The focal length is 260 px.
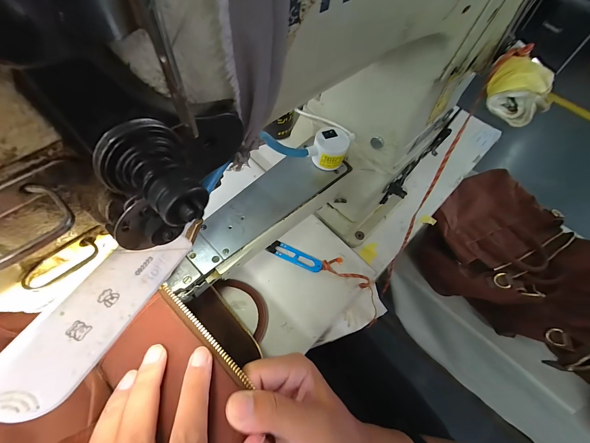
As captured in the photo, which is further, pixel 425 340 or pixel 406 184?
pixel 425 340

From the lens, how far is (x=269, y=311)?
34.1cm

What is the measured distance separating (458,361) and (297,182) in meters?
0.749

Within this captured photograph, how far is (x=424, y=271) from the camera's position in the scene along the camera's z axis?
598mm

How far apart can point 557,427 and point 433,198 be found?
25.37 inches

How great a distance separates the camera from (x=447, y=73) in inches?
7.89

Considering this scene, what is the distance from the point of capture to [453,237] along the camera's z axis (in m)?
0.568

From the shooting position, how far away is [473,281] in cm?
52.4

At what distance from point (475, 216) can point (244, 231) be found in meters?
0.608

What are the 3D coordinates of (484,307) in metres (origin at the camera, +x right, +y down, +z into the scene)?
(0.410, 0.187, 0.555)

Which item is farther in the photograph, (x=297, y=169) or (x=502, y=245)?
(x=502, y=245)

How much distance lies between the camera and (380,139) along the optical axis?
27.7cm

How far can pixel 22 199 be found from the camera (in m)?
0.063

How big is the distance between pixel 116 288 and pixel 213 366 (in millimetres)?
117

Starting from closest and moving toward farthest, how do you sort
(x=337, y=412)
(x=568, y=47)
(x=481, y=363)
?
(x=337, y=412) → (x=481, y=363) → (x=568, y=47)

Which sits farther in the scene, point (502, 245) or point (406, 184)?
point (502, 245)

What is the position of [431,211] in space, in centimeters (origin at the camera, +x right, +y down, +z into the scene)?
(24.6, -1.8, 46.2)

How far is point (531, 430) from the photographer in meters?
0.685

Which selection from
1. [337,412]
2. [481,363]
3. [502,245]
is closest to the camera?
[337,412]

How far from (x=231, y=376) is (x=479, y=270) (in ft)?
1.767

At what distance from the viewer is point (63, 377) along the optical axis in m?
0.087

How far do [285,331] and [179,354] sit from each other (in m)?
0.168

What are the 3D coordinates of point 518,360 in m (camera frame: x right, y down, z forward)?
(0.471, 0.293, 0.541)
